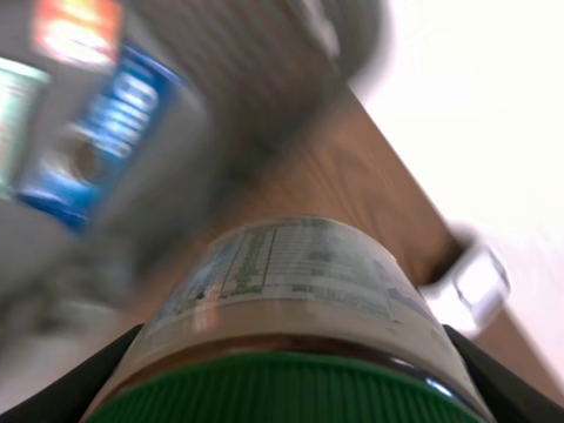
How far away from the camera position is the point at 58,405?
0.197ft

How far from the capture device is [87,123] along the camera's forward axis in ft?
1.277

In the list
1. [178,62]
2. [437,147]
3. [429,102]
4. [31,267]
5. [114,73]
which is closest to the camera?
[31,267]

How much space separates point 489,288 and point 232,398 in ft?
2.079

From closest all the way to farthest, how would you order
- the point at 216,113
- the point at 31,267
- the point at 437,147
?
the point at 31,267 < the point at 216,113 < the point at 437,147

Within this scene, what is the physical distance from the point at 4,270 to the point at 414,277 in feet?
1.801

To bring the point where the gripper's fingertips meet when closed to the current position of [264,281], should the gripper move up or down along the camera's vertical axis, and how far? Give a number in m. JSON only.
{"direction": "up", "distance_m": 0.021}

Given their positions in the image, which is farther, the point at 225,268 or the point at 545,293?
the point at 545,293

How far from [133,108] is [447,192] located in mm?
481

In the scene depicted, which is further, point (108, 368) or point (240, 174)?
point (240, 174)

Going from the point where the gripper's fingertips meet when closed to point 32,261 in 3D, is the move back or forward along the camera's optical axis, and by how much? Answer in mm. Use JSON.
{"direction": "forward", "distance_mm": 259}

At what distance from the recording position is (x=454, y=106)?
513mm

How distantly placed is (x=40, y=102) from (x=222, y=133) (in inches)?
8.05

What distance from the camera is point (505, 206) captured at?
22.01 inches

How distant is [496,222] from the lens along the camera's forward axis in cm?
58.9

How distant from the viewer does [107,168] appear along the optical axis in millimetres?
392

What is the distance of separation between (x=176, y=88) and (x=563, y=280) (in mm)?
623

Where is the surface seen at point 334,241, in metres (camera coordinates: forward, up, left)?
(0.088, -0.007, -0.012)

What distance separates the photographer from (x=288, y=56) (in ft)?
1.879

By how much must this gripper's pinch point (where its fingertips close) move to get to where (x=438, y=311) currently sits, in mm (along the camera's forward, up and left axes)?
(469, -116, -234)

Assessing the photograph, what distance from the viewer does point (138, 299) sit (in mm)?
418

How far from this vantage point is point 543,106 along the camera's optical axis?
44.0 centimetres

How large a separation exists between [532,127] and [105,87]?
50.0cm

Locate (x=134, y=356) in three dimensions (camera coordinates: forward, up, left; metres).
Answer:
(0.064, -0.025, 0.025)

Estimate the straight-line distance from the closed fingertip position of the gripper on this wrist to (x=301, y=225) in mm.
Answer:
31

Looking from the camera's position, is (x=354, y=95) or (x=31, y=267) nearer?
(x=31, y=267)

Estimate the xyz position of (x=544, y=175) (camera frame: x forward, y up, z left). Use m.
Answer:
(0.491, 0.047, -0.343)
